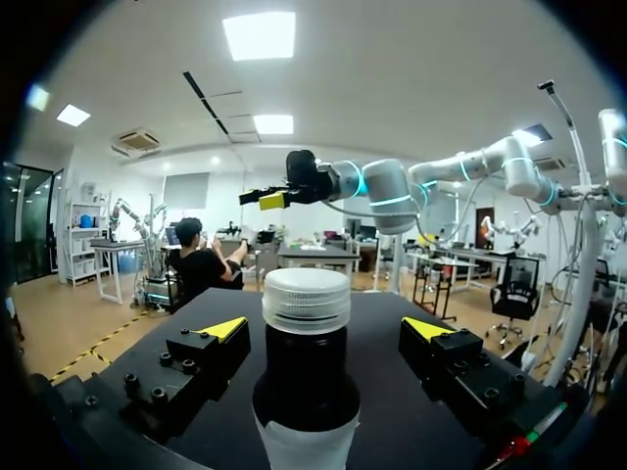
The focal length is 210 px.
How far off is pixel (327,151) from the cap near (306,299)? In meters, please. 3.56m
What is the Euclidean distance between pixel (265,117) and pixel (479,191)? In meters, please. 5.43m
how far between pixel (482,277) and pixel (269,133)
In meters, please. 5.71m
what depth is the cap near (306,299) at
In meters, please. 0.08m
